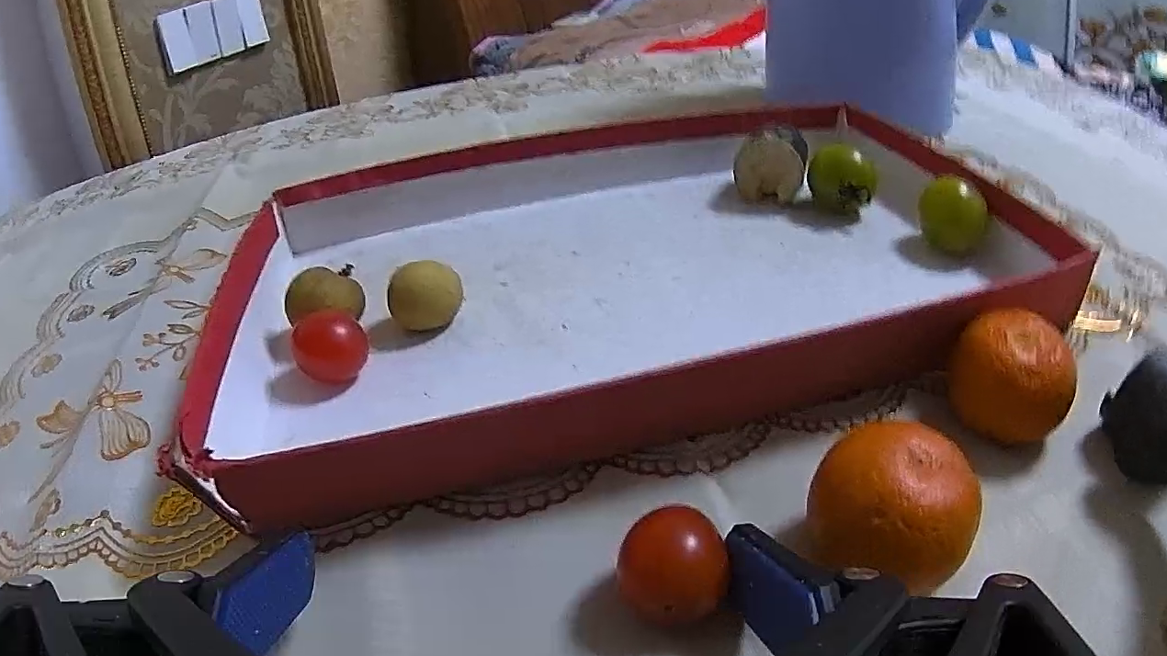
1. the blue kettle or the red-walled tray nearer to camera
The red-walled tray.
2. The small red tomato at (328, 344): how wide?
1.0 inches.
